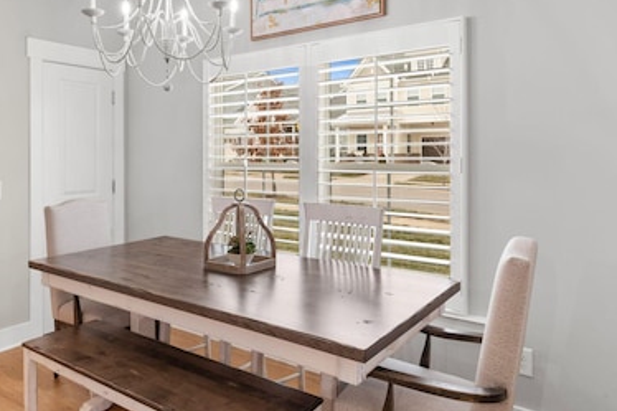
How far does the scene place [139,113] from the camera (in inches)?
157

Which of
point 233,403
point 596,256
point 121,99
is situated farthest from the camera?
point 121,99

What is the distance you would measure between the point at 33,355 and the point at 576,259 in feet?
8.43

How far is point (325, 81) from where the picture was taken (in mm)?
3004

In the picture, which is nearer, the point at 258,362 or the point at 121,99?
the point at 258,362

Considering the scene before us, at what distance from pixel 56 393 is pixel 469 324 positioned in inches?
91.8

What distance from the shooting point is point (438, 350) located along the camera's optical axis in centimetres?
276

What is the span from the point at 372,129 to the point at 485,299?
3.60 feet

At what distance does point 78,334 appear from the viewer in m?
2.37

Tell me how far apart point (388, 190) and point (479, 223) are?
51cm

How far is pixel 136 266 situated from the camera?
2309 mm

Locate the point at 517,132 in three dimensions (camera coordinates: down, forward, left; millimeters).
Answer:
(-366, 2461, -1012)

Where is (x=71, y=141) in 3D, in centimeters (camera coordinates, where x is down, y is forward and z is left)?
(-52, 369, 191)

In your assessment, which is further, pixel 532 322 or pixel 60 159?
pixel 60 159

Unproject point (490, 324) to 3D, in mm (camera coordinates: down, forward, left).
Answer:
(347, 1526, -533)

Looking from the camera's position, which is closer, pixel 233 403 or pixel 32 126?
pixel 233 403

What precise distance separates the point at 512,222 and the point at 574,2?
1.06m

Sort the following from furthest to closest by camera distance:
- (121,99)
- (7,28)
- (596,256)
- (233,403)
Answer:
(121,99)
(7,28)
(596,256)
(233,403)

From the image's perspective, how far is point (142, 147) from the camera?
13.1 ft

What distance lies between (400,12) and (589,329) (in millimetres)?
1852

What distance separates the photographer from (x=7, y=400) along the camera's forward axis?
265cm

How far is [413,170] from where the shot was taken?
9.08 ft

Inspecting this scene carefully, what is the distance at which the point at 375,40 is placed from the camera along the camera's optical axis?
2.81 metres
